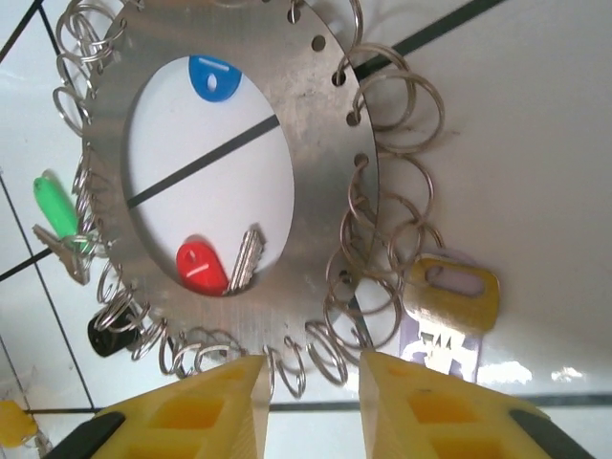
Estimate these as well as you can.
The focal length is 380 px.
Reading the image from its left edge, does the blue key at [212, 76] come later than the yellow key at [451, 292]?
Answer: no
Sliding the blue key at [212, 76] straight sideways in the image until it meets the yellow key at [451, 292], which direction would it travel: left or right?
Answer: right
